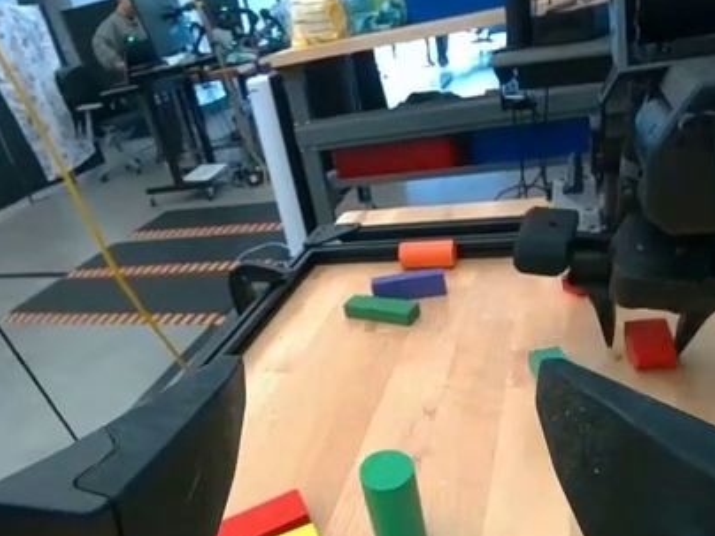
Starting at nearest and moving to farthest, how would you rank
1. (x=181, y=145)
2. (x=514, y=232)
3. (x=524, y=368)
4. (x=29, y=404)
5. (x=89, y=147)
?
(x=524, y=368), (x=514, y=232), (x=29, y=404), (x=181, y=145), (x=89, y=147)

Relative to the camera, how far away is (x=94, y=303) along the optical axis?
9.602ft

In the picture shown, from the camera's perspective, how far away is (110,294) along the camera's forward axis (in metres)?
2.988

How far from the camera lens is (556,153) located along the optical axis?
2.093 m

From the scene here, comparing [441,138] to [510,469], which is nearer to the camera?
[510,469]

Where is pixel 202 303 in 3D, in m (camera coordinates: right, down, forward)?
(-0.721, 0.166, 2.641)

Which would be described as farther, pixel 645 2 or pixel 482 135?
pixel 482 135

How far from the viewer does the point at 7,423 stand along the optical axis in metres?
2.065

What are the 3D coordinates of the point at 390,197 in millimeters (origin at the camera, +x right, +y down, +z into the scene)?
(166, -363, 2997)

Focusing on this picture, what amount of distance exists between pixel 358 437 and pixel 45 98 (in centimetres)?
572.6

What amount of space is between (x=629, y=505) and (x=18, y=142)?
608.2cm

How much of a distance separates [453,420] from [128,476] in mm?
378

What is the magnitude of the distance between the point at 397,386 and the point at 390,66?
7.567 ft

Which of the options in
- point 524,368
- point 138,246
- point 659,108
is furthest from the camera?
point 138,246

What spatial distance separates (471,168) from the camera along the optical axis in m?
2.291

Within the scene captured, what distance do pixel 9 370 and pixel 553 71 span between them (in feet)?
8.131

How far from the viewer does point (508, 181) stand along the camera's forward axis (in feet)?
7.534

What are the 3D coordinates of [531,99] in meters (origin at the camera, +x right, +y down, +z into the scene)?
(0.343, -0.331, 1.154)

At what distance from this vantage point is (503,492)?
349mm

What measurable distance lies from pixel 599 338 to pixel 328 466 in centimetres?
24.6

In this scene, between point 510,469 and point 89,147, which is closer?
point 510,469

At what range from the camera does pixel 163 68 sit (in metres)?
3.843

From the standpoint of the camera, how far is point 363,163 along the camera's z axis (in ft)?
8.165
